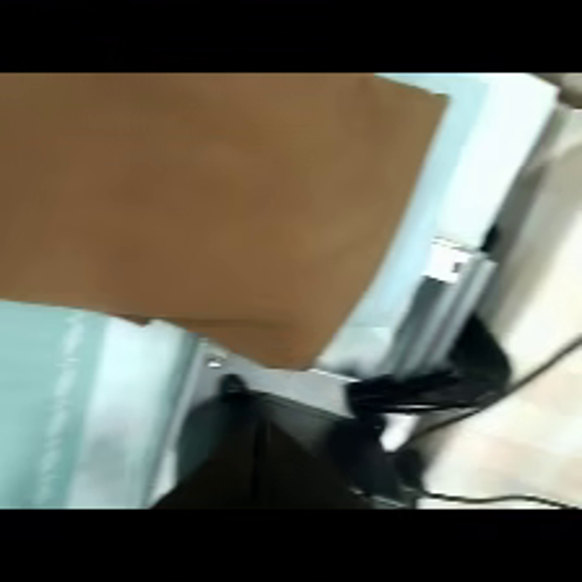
- which one closer to camera, the surface at 346,393 or the surface at 68,170?
= surface at 68,170
- depth of the surface at 323,284
Measure in centimetres. Digits only.
= 38.4
- Could you estimate how far the surface at 336,196 is from the camera? Measure in centimetres. Digits only.
= 35.7
- For this image, determine the depth of the surface at 16,396. Measure in centimetres. Digits only.
= 42.5
- Let me know whether the surface at 328,177 is farther from the camera than 20 cm.
= Yes.
- What is the distance between the camera and the surface at 492,89? Measure in centimetres. Digits only.
= 36.1
- From the surface at 346,393, how far is the surface at 328,177? Measure in centimetres. Digits only.
= 17.2
- Compute the norm of the vector from the surface at 492,89 to the surface at 16,396. Measure in centimetres. Digits only.
= 37.3
